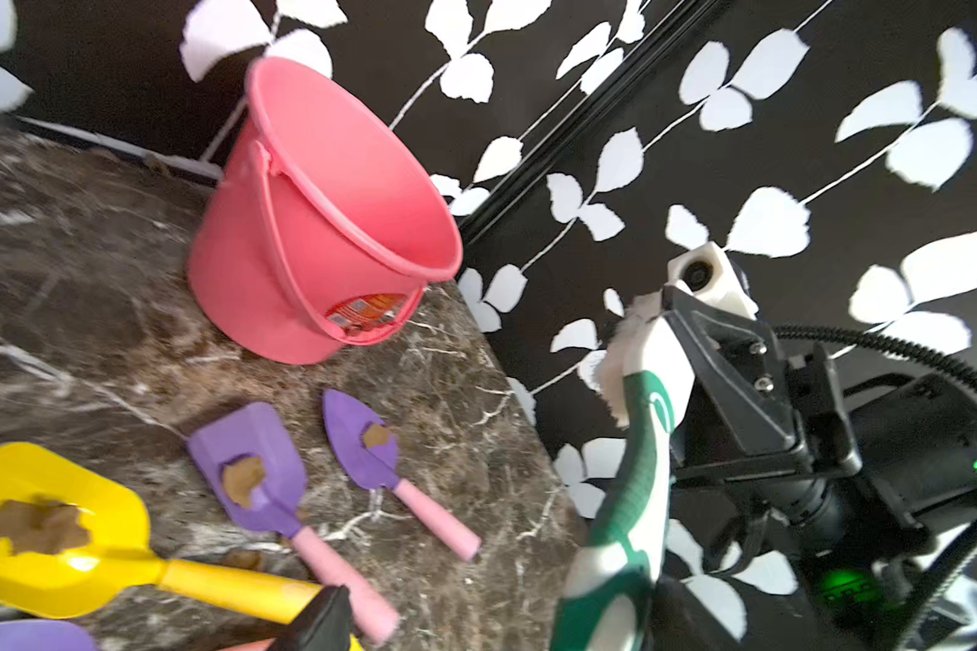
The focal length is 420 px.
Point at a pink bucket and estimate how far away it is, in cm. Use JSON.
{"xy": [328, 234], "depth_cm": 29.5}
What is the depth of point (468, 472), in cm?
54.7
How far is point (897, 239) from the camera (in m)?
0.566
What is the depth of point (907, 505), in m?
0.220
